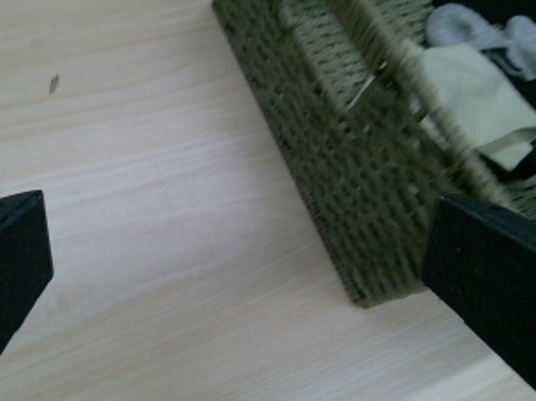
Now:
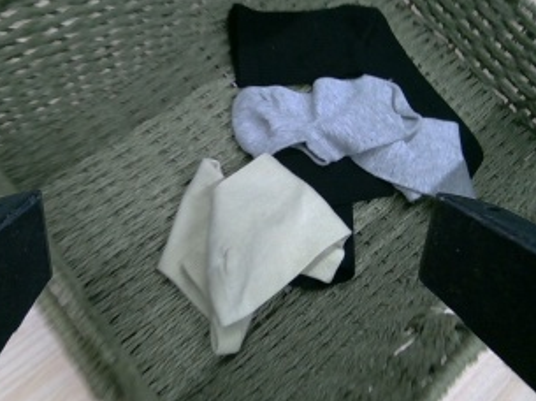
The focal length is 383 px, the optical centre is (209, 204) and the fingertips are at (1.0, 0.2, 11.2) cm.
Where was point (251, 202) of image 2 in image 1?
[455, 69]
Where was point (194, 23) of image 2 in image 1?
out of view
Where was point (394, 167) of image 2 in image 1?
out of view
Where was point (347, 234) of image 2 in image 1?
out of view
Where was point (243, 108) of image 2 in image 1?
[443, 15]
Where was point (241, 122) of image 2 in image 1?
[437, 28]
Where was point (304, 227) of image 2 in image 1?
[501, 108]
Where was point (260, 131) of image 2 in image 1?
[458, 35]
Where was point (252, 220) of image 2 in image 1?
[457, 80]
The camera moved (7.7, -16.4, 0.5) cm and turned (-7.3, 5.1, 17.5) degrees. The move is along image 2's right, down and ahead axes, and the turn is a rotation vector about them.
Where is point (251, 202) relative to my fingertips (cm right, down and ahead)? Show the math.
In image 1: (455, 69)
Lens distortion: small
With the camera's turn undone = (455, 69) rotated by (7.3, -5.1, -17.5) degrees = (365, -46)
Parallax in y = -46 − 202 = -248 px
Pixels from centre = -46 − 204 = -250 px
Depth = (focal length × move down − pixels from centre × move ahead) ÷ parallax = (383 × (-16.4) − (-250) × 0.5) ÷ (-248) = (-6281.2 − (-125)) ÷ (-248) = -6156.2 ÷ (-248) = 24.8 cm
Right of the camera = (x − centre x) × depth ÷ focal length = (251 − 209) × 24.8 ÷ 383 = 2.7 cm
Down from the camera = (y − centre y) × depth ÷ focal length = (202 − 204) × 24.8 ÷ 383 = -0.1 cm
From the fingertips = (right, down, depth) − fingertips = (2.7, -0.1, 24.8) − (1.0, 0.2, 11.2) = (1.7, -0.3, 13.6) cm
Between the fingers? no
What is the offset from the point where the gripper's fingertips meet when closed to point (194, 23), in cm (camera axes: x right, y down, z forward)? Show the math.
In image 1: out of view, so can't triangulate
Depth ≈ 29.8 cm
Right of the camera = (x − centre x) × depth ÷ focal length = (194 − 209) × 29.8 ÷ 383 = -1.2 cm
Down from the camera = (y − centre y) × depth ÷ focal length = (23 − 204) × 29.8 ÷ 383 = -14.1 cm
From the fingertips = (right, down, depth) − fingertips = (-1.2, -14.1, 29.8) − (1.0, 0.2, 11.2) = (-2.2, -14.3, 18.6) cm
Between the fingers? no
